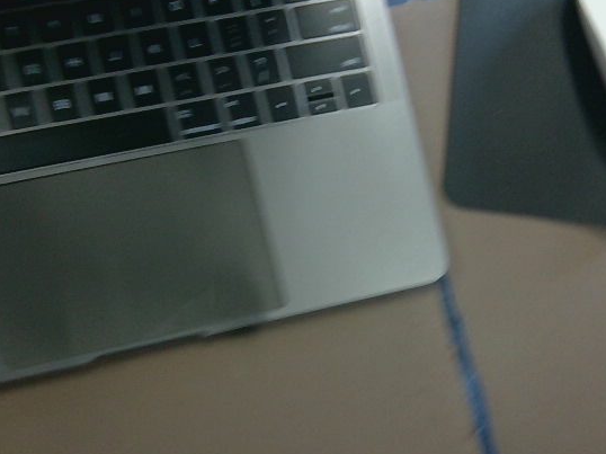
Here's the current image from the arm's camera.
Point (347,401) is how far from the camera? Roughly 26.4 cm.
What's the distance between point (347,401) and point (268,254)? Roughly 8.4 cm.
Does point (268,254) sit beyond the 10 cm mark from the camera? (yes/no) Yes.
